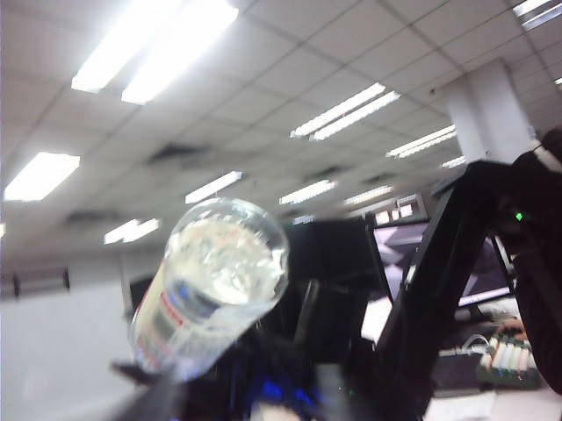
the plastic bottle located at (212,281) observed depth: 0.19 m
spatial distance point (491,131) to the plastic bottle located at (212,281): 4.01 m
point (477,236) distance to camera: 0.40 m
